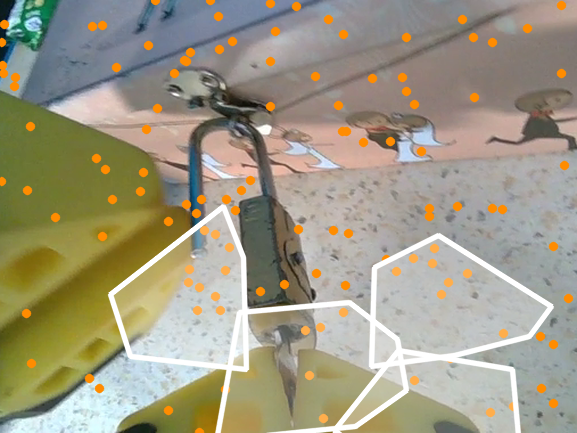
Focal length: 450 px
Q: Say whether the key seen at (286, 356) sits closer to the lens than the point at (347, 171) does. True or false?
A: true
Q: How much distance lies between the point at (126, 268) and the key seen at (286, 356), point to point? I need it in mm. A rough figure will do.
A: 51
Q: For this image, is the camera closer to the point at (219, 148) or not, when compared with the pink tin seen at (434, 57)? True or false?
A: false
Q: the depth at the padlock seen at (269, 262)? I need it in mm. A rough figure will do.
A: 87
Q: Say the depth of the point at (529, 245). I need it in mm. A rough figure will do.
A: 133
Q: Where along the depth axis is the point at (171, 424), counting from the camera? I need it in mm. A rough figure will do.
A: 65
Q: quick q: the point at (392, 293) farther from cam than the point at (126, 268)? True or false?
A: true
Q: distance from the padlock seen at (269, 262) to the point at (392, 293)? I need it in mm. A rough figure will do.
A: 81
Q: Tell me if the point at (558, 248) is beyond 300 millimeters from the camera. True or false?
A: false
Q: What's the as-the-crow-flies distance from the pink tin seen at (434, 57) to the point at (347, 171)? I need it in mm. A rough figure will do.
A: 84
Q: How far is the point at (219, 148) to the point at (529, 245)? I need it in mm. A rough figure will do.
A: 119
